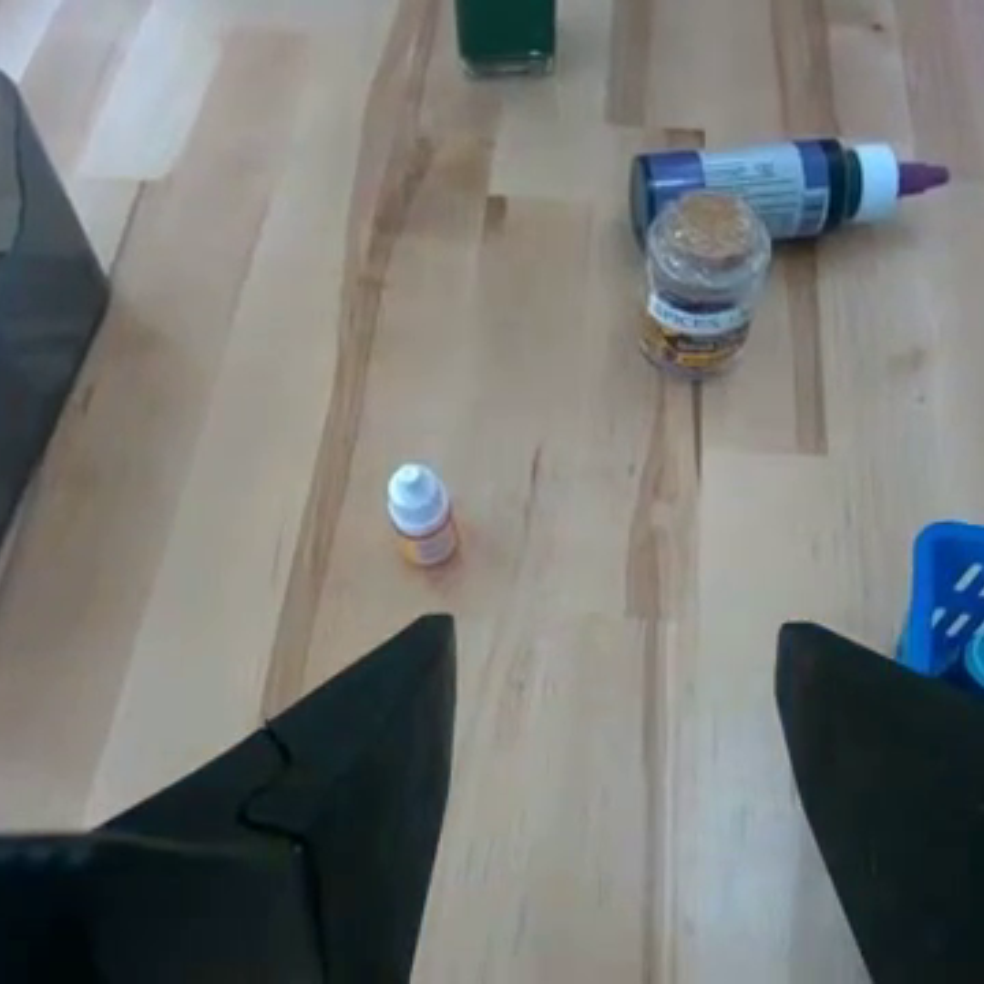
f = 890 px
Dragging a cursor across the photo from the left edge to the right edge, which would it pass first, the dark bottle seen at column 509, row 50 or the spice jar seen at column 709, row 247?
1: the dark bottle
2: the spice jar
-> 1
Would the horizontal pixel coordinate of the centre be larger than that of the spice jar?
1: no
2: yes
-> 1
